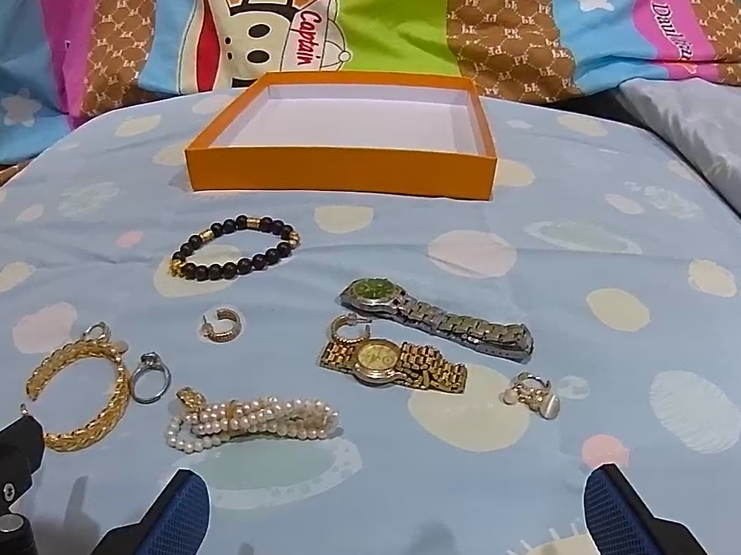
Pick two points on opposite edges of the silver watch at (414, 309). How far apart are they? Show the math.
Physical size ≈ 9.2 cm
Edges: (345, 288), (533, 346)
Apparent size = sqrt((533 - 345)^2 + (346 - 288)^2) = 197 px
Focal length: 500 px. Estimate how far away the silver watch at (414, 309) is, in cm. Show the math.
Depth = focal length * physical size / apparent size = 500 * 9.2 / 197 = 23.4 cm
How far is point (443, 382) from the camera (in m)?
0.203
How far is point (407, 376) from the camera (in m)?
0.204
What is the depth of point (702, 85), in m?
0.502
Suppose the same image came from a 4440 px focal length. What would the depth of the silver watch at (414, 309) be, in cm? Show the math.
Depth = focal length * physical size / apparent size = 4440 * 9.2 / 197 = 207.4 cm
